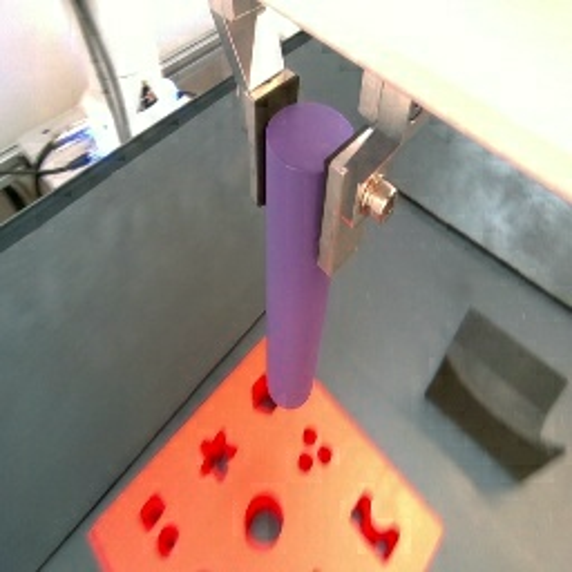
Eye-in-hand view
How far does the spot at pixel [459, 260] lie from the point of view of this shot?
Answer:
I'd say 53.5 centimeters.
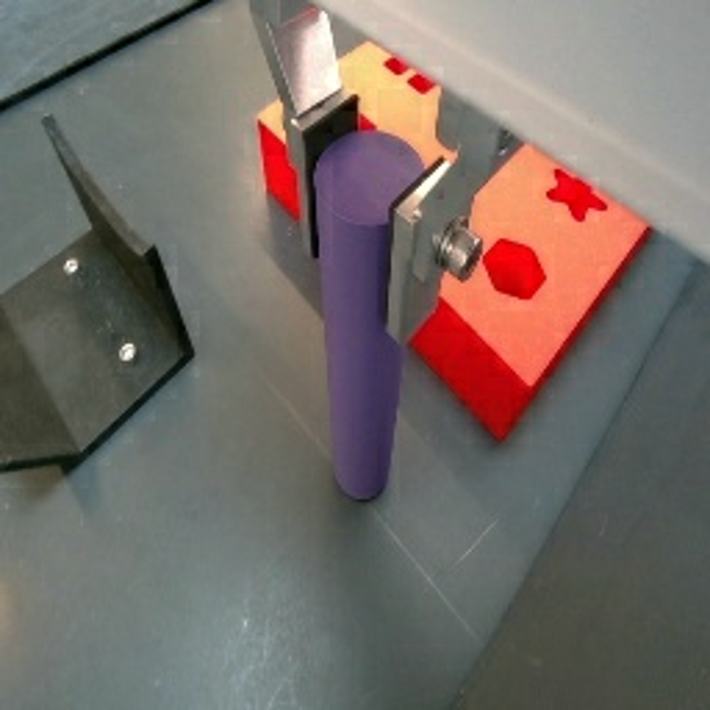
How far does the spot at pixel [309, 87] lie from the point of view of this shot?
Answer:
I'd say 13.2 centimeters.
